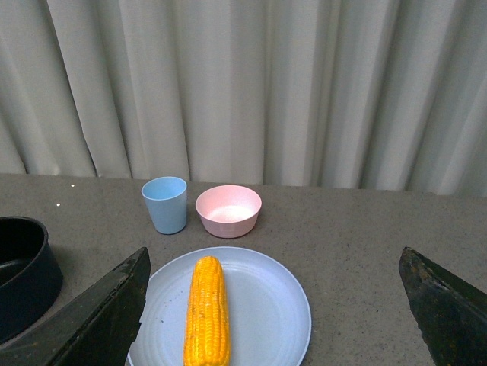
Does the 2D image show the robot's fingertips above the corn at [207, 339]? Yes
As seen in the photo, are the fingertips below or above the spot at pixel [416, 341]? Above
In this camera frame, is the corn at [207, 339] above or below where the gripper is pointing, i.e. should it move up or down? Down
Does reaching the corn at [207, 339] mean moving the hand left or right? Left
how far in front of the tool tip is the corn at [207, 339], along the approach Around 119 mm
